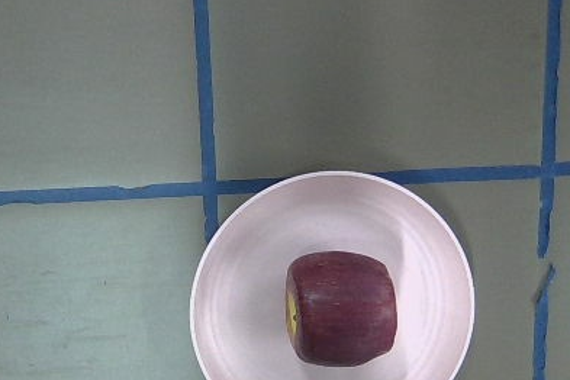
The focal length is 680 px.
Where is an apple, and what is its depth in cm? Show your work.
Pixel: (341, 308)
Opposite edges: (341, 251), (341, 366)
Size in pixels = 366 − 251 = 115 px
True size ≈ 7.3 cm
Distance = focal length × true size ÷ size in pixels = 680 × 7.3 ÷ 115 = 43.2 cm
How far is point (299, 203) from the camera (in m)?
0.466
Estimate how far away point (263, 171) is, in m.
0.474
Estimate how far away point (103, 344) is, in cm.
49.5
